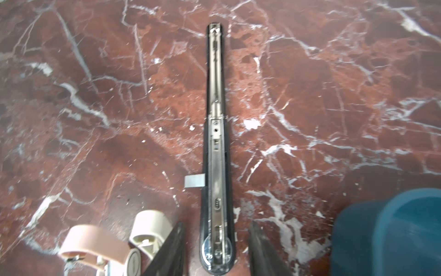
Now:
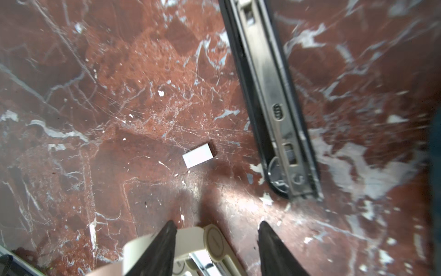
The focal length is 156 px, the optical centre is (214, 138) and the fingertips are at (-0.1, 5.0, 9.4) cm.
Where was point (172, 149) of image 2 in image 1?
[179, 167]
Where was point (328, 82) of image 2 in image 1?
[291, 176]
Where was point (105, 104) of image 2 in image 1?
[144, 111]
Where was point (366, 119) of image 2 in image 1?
[306, 207]
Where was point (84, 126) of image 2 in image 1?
[113, 114]
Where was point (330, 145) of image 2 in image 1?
[284, 214]
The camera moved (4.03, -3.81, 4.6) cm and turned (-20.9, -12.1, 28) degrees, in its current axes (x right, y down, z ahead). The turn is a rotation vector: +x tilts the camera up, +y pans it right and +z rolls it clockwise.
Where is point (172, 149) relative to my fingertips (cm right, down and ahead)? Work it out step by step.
Match in image 1: (179, 167)
Lens distortion: small
Corrected for the turn = (179, 167) rotated by (20.9, 12.1, -28) degrees = (215, 116)
Parallax in x = 215 - 172 = 43 px
Pixels from centre = 215 - 214 = 1 px
Depth = (focal length * move right - pixels from centre * move ahead) / parallax = (156 * 4.03 - 1 * 4.6) / 43 = (628.68 - 4.6) / 43 = 624.08 / 43 = 14.5 cm
Right of the camera = (x - centre x) * depth / focal length = (172 - 214) * 14.5 / 156 = -3.9 cm
Down from the camera = (y - centre y) * depth / focal length = (149 - 138) * 14.5 / 156 = 1.0 cm
Offset = (right, down, depth) - fingertips = (-3.9, 1.0, 14.5) - (-0.1, 5.0, 9.4) = (-3.8, -4.0, 5.1) cm
Would the fingertips close on that exact spot? no
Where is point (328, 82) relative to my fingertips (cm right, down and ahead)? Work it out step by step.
Match in image 1: (291, 176)
Lens distortion: small, but non-square pixels can throw off triangulation
Depth by eye: about 10.5 cm
Right of the camera: about 7.7 cm
Down from the camera: about -3.6 cm
Offset = (right, down, depth) - fingertips = (7.7, -3.6, 10.5) - (-0.1, 5.0, 9.4) = (7.8, -8.6, 1.1) cm
Would the fingertips close on that exact spot? no
